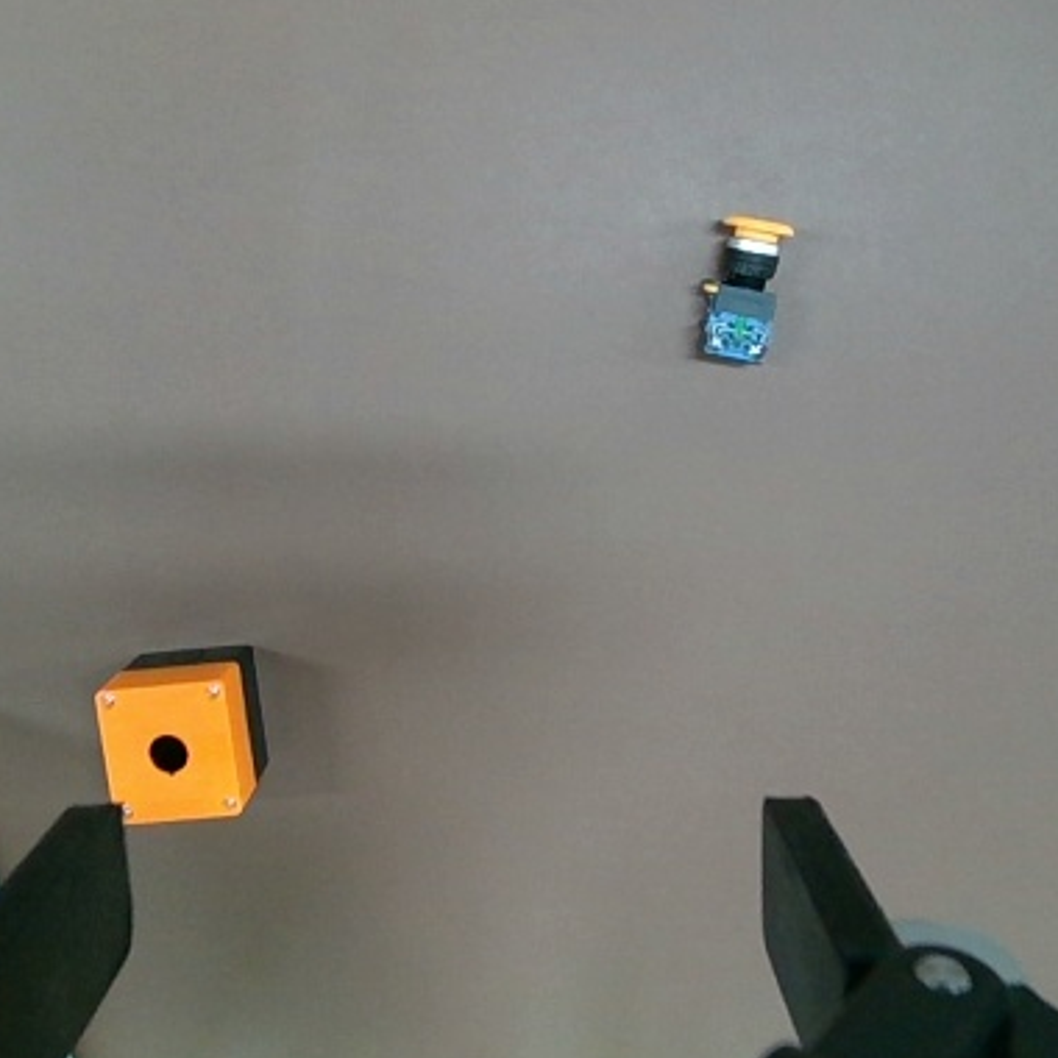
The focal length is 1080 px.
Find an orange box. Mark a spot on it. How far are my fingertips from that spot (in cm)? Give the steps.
Where the fingertips would meet: pixel (445, 819), depth ≈ 16.4 cm
Orange box: pixel (185, 739), depth ≈ 58.2 cm
Forward = object depth - fingertip depth = 58.2 - 16.4 = 41.8 cm
Right of the fingertips ≈ -16.8 cm
Down from the fingertips ≈ 10.9 cm
Straight-line distance = sqrt(forward^2 + right^2 + down^2) = sqrt(41.8^2 + (-16.8)^2 + 10.9^2) = 46.3 cm
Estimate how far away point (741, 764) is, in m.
0.641
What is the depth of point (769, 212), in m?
0.598
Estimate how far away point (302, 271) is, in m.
0.610
